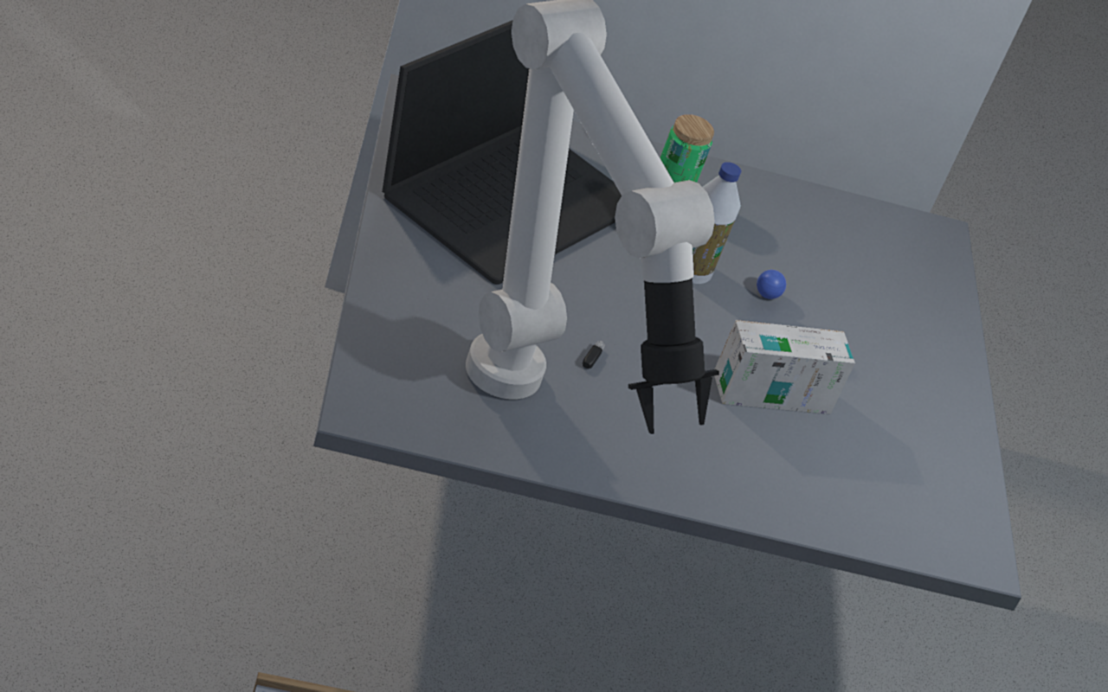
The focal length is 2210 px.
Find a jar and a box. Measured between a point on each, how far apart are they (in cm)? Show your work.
Jar: pixel (687, 148), depth ≈ 328.8 cm
Box: pixel (783, 367), depth ≈ 301.1 cm
Gap in the image plane ≈ 34.3 cm
Depth gap = 328.8 - 301.1 = 27.7 cm
Straight-line distance = √(gap in the image plane² + depth gap²) = √(34.3² + 27.7²) = 44.1 cm
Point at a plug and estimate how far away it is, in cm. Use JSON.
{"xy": [593, 355], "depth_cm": 302.6}
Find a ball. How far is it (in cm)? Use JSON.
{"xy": [771, 284], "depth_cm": 322.0}
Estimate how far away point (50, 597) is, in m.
3.30
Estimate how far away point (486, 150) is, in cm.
331.7
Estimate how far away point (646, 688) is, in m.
3.48
